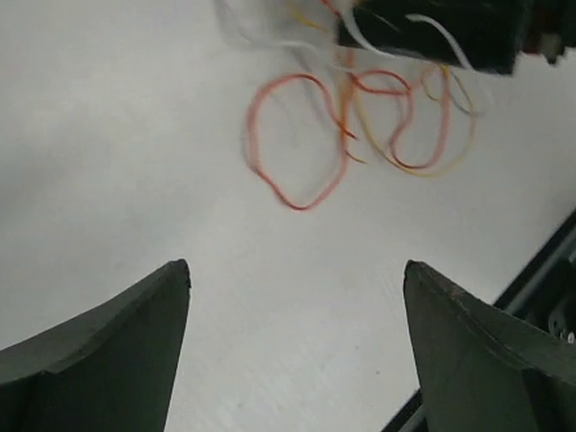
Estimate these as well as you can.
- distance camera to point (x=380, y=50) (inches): 9.1
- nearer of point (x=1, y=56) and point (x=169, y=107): point (x=1, y=56)
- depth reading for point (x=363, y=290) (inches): 12.8
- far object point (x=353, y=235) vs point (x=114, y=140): point (x=353, y=235)
